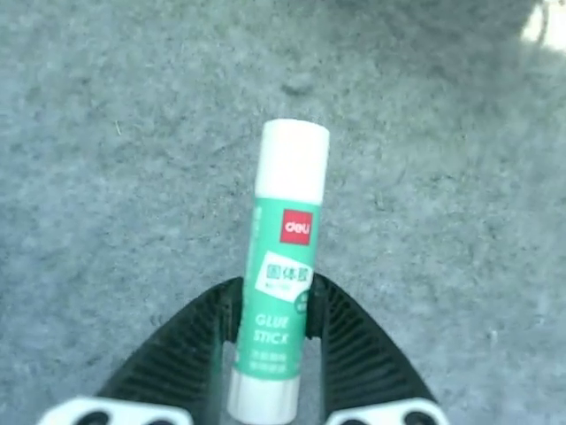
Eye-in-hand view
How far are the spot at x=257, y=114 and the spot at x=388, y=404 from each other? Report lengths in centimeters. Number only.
13.2
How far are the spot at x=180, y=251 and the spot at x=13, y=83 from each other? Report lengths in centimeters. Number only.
11.3
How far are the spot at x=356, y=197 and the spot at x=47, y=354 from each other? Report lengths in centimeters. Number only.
14.9
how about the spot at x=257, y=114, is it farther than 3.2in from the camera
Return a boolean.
true
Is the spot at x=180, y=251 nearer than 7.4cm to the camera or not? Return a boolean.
false
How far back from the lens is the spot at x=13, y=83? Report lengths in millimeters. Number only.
186
